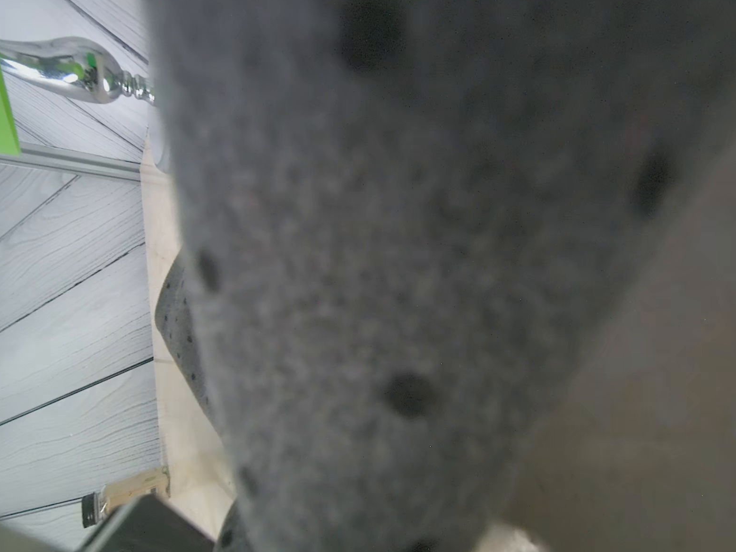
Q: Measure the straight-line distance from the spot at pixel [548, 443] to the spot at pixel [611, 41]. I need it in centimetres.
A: 8.3 cm or so.
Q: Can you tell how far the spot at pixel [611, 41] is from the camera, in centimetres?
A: Depth: 6.2 cm.
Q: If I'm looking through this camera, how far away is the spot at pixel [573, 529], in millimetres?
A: Estimated at 72 mm.
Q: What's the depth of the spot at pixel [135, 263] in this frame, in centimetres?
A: I'd estimate 63.7 cm.
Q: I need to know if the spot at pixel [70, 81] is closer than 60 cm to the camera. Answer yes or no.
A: yes
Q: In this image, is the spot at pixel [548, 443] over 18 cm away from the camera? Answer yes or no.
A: no
